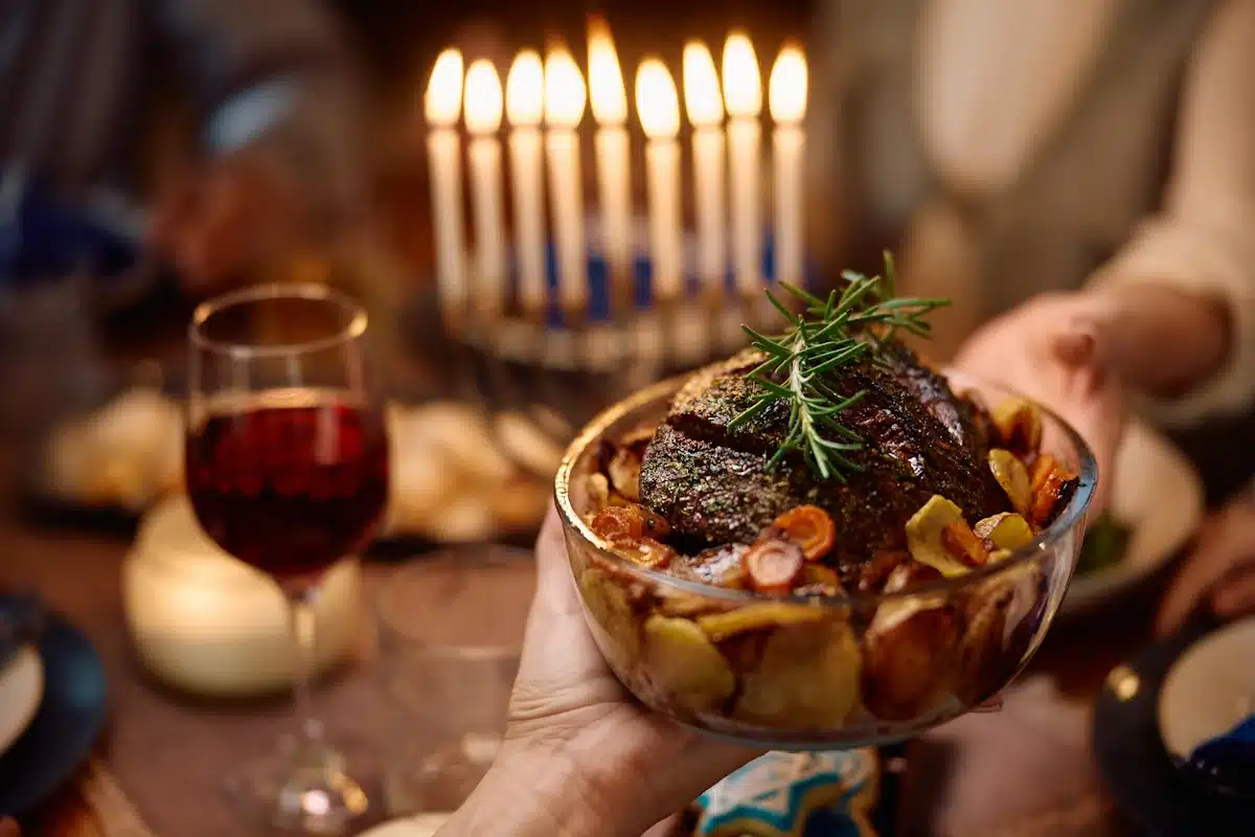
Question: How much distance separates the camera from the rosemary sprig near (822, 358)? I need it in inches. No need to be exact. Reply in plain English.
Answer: From the viewpoint of this photo, the rosemary sprig near (822, 358) is 31 inches away.

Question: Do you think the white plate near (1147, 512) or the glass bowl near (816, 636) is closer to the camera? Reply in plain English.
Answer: Of the two, the white plate near (1147, 512) and the glass bowl near (816, 636), the one nearest the camera is the glass bowl.

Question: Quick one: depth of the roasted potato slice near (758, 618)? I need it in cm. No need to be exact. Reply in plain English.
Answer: Relative to the camera, the roasted potato slice near (758, 618) sits at a depth of 69 centimetres.

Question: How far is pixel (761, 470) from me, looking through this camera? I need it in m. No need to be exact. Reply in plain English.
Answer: The camera is separated from pixel (761, 470) by 0.76 metres.

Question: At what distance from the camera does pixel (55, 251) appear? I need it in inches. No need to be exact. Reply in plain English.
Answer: Relative to the camera, pixel (55, 251) sits at a depth of 53 inches.

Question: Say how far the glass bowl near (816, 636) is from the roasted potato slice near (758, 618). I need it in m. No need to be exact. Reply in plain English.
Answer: The real-world distance between the glass bowl near (816, 636) and the roasted potato slice near (758, 618) is approximately 0.02 metres.

